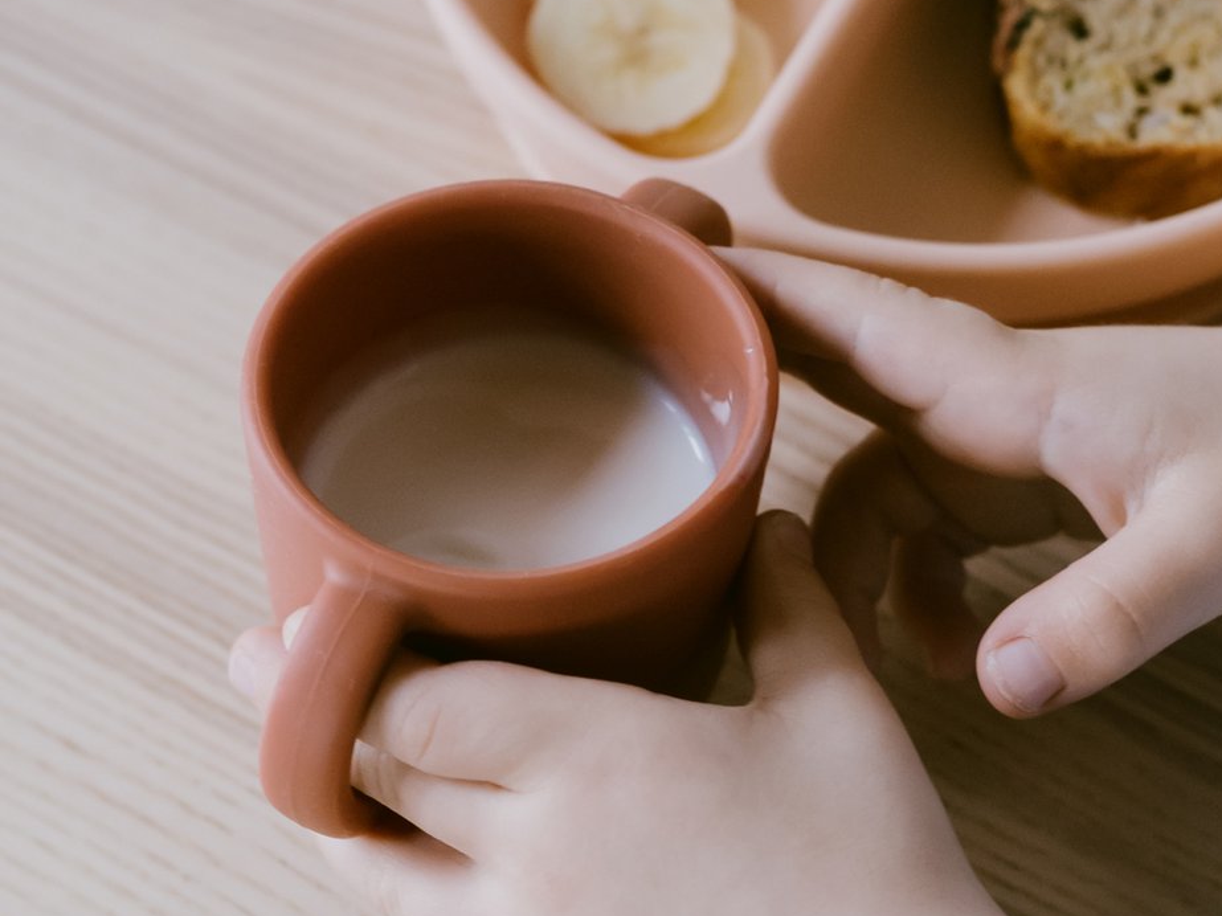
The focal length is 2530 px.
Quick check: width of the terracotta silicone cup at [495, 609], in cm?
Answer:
~6.9 centimetres
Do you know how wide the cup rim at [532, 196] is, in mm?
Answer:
~66 millimetres
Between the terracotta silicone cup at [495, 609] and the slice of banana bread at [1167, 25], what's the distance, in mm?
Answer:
~204 millimetres
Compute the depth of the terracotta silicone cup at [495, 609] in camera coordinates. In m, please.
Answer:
~0.303 metres
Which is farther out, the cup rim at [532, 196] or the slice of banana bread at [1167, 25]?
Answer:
the slice of banana bread
